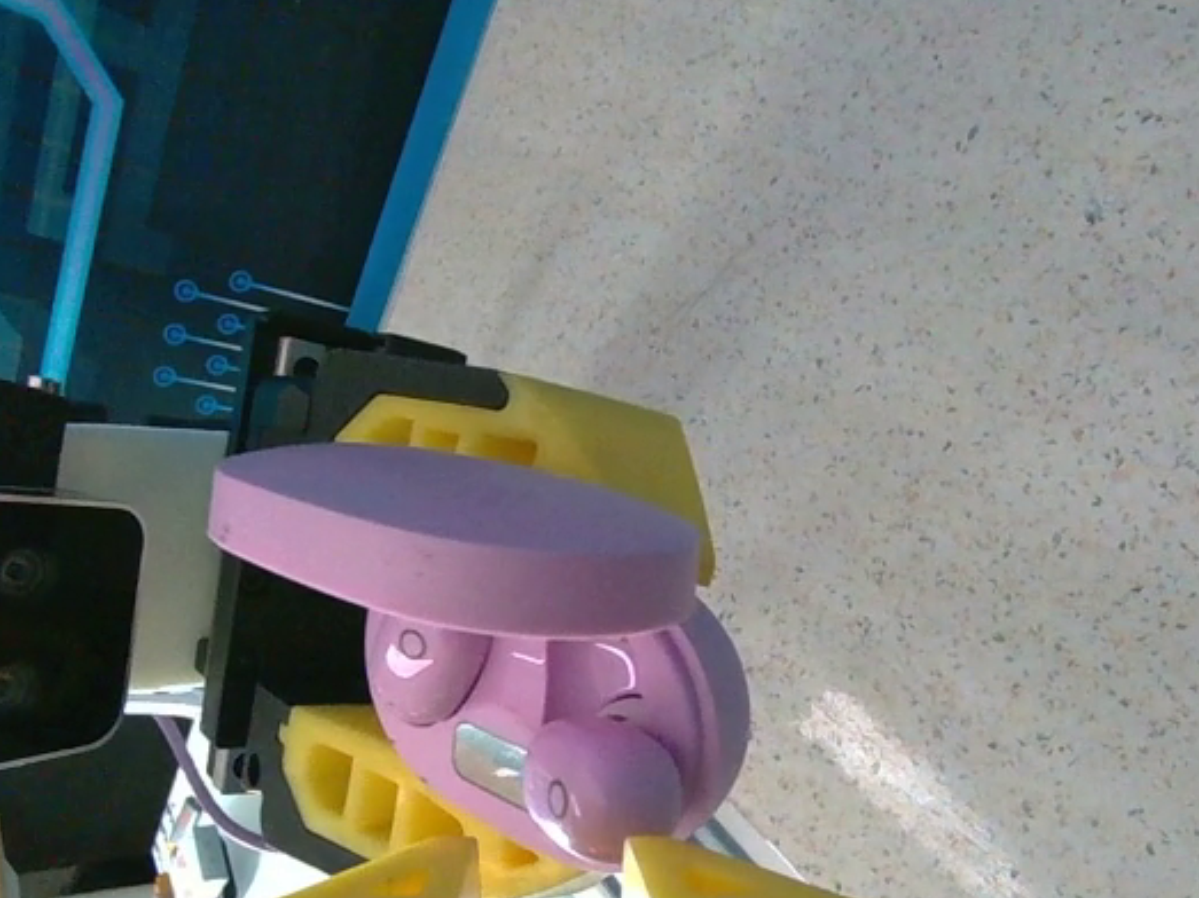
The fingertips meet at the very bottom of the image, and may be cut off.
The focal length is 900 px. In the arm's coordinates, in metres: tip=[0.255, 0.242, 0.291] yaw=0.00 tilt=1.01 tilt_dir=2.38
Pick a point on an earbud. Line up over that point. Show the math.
Earbud: pixel (604, 784)
Where the gripper would land: (605, 870)
Error right in the picture ≈ 0.000 m
Error up in the picture ≈ 0.009 m
Picture right, in the arm's axes = (cos(yaw), sin(yaw)) = (cos(0.00), sin(0.00)) = (1.000, 0.000)
Picture up, in the arm's axes = (-sin(yaw), cos(yaw)) = (0.000, 1.000)
Move = error right × picture right + error up × picture up = 0.000 × (1.000, 0.000) + 0.009 × (0.000, 1.000) = (0.000, 0.009) m
New position = tip + move = (0.255, 0.242) + (0.000, 0.009) = (0.255, 0.251) m
Length of the move = √(0.000² + 0.009²) = 0.009 m
Lined up already (within 0.02 m)? 0.009 < 0.02, so yes
